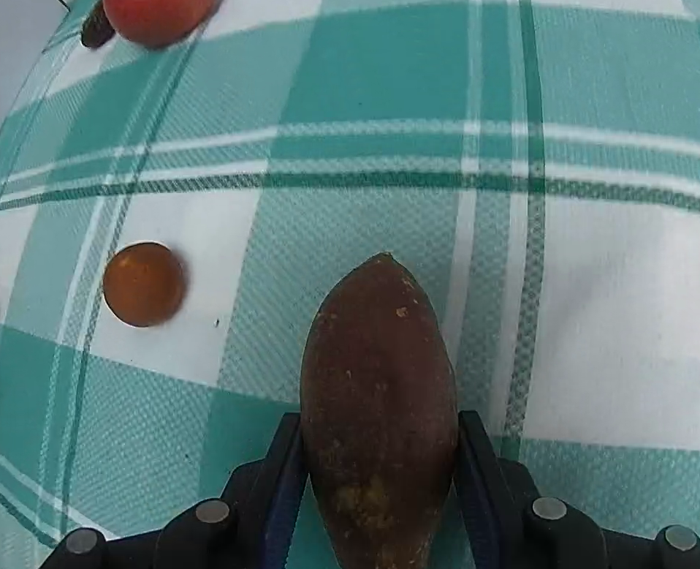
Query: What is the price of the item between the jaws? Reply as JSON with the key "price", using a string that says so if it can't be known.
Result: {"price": "can't tell from the photo"}
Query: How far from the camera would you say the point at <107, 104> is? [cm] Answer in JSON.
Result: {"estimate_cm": 23.1}
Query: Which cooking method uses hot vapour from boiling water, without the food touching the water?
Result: Steaming
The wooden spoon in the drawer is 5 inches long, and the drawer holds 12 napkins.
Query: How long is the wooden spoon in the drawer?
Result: The wooden spoon is 5 inches long.
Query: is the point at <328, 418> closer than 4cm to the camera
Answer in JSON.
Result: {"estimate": false}
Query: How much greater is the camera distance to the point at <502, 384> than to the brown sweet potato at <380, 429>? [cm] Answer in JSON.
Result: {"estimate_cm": 2.8}
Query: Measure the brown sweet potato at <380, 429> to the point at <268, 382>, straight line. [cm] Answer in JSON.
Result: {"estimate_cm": 6.0}
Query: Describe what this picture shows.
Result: A gripper's two black jaws are on either side of a brownish-purple tapered object that looks like a sweet potato, on a green and white checked cloth with a small round orange-brown item and a reddish round item further away.
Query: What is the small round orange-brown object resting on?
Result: It is resting on a green and white checked cloth.
